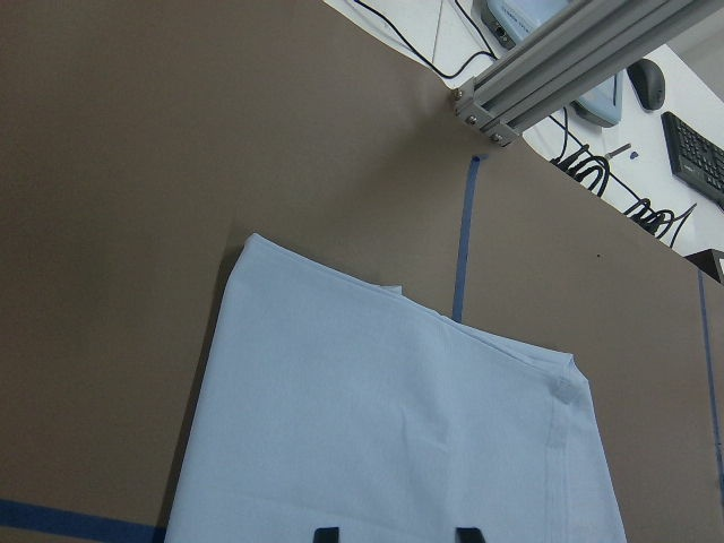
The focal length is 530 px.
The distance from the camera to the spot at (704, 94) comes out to 118.7 cm.
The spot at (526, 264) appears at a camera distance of 48.4 cm.
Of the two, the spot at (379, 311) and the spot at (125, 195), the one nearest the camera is the spot at (125, 195).
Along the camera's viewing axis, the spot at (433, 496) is 35.3 cm out.
